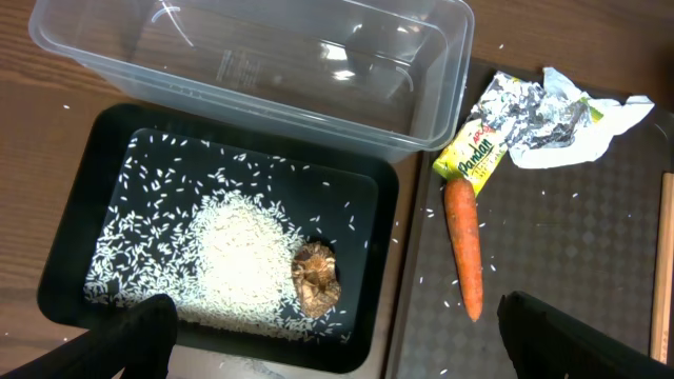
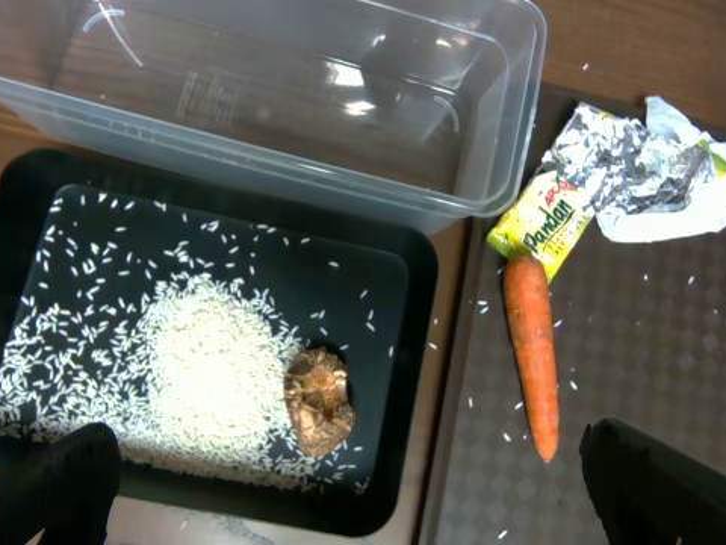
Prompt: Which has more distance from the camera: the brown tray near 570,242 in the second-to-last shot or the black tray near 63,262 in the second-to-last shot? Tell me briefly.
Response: The brown tray sits farther back.

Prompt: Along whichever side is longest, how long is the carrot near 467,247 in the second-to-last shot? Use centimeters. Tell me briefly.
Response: 13.4cm.

